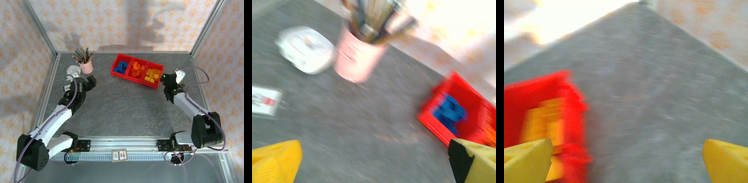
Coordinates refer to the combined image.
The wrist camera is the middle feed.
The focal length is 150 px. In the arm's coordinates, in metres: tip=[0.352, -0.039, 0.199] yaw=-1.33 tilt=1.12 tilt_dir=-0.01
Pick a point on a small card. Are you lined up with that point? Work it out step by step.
Small card: pixel (263, 100)
Where the gripper would land if lowered vertically: (322, 175)
Error right in the picture ≈ -0.117 m
Error up in the picture ≈ 0.106 m
Picture right, in the arm's axes = (cos(yaw), sin(yaw)) = (cos(-1.33), sin(-1.33)) = (0.238, -0.971)
Picture up, in the arm's axes = (-sin(yaw), cos(yaw)) = (0.971, 0.238)
Move = error right × picture right + error up × picture up = -0.117 × (0.238, -0.971) + 0.106 × (0.971, 0.238) = (0.075, 0.139) m
Goal = tip + move = (0.352, -0.039) + (0.075, 0.139) = (0.427, 0.100) m
Length of the move = √(0.075² + 0.139²) = 0.158 m
Lined up (within 0.02 m)? 0.158 ≥ 0.02, so no
